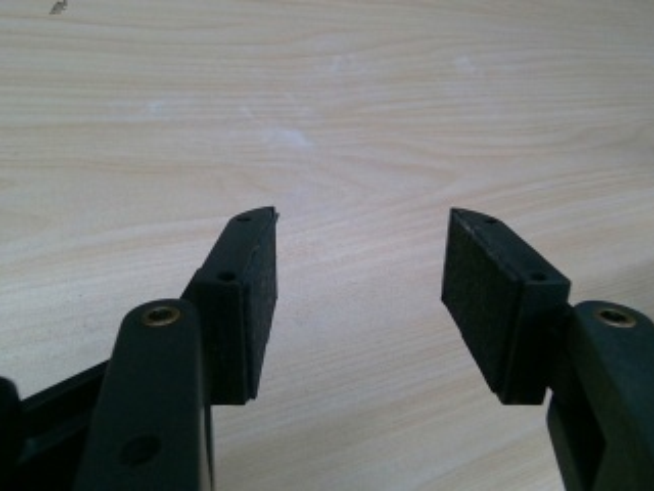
The spot at <184, 244> appears at a camera distance of 18.2 cm.
The spot at <184, 244> and the spot at <109, 136> sit about 6.7 cm from each other.
A straight line from the spot at <624, 185> to the spot at <473, 166> would be 11.8 cm long.
From the lens, the spot at <624, 185> is about 29.3 cm away.
Seen from the camera, the spot at <450, 78> lies at a depth of 30.8 cm.
The segment joining the spot at <475, 330> and the spot at <450, 78> has a length of 25.6 cm.
